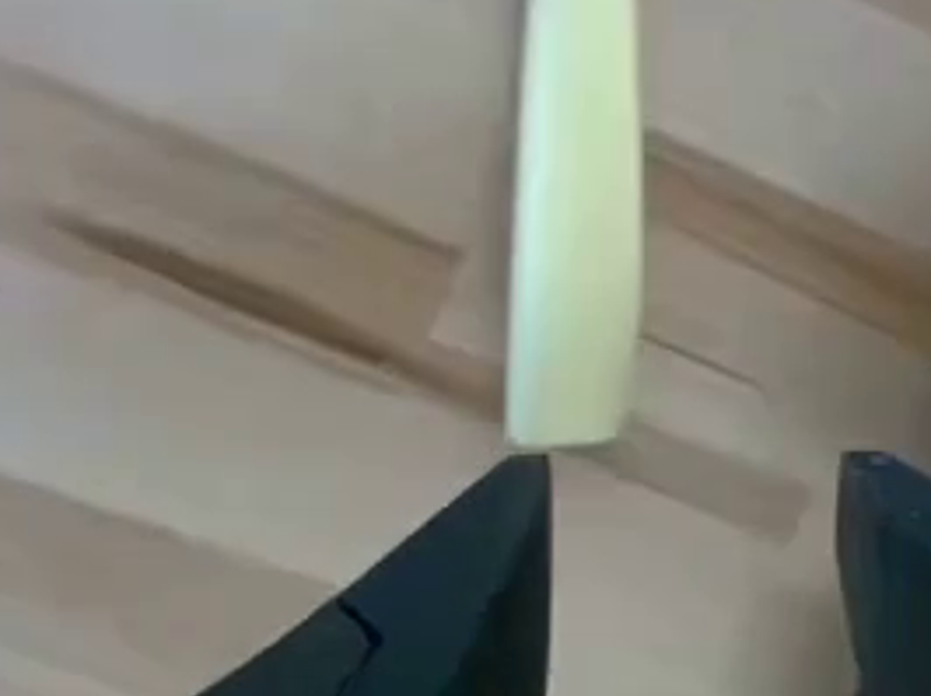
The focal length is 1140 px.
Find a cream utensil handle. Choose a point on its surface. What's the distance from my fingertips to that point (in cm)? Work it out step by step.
Where the fingertips would meet: at (721, 510), depth ≈ 10.9 cm
Cream utensil handle: at (572, 292), depth ≈ 17.6 cm
Ahead = object depth − fingertip depth = 17.6 − 10.9 = 6.7 cm
Right of the fingertips ≈ -1.6 cm
Down from the fingertips ≈ -2.2 cm
Straight-line distance = √(ahead² + right² + down²) = √(6.7² + (-1.6)² + (-2.2)²) = 7.2 cm
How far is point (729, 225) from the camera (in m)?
0.182
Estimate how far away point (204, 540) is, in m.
0.178
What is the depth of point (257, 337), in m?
0.173
